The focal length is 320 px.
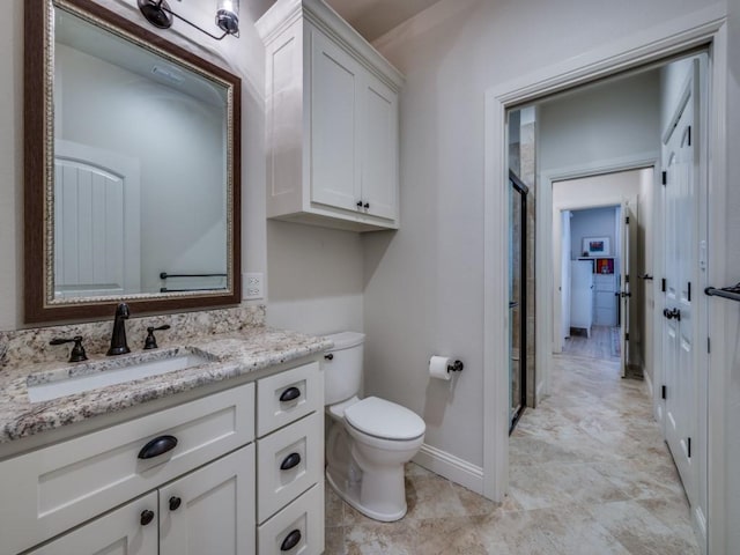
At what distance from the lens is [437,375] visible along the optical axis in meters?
1.72

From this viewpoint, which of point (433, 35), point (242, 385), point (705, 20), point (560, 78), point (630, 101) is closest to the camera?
point (242, 385)

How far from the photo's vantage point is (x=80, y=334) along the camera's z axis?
104 cm

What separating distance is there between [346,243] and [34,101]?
56.5 inches

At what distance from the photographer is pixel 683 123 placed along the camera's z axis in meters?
1.68

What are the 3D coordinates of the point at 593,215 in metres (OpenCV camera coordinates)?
(4.40, -1.22, 6.23)

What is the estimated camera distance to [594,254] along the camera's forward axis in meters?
6.12

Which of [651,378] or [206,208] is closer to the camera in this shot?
[206,208]

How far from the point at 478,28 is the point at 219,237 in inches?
66.7

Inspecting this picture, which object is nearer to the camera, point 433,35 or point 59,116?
point 59,116

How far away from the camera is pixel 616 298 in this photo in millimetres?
6047

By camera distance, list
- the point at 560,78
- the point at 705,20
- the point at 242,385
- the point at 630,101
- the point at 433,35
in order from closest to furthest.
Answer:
the point at 242,385, the point at 705,20, the point at 560,78, the point at 433,35, the point at 630,101

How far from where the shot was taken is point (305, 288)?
71.6 inches

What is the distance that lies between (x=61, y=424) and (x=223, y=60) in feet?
4.97

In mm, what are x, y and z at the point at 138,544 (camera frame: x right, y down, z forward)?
(-545, 627, 744)

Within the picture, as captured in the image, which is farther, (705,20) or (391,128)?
(391,128)

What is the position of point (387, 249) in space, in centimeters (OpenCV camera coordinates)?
(12, -18, 206)

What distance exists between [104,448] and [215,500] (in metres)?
0.35

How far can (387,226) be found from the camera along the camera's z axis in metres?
1.92

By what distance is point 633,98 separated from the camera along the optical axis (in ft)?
8.61

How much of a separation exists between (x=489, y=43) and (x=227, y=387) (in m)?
1.96

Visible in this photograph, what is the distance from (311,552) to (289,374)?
0.71 meters

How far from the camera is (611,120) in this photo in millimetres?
2680
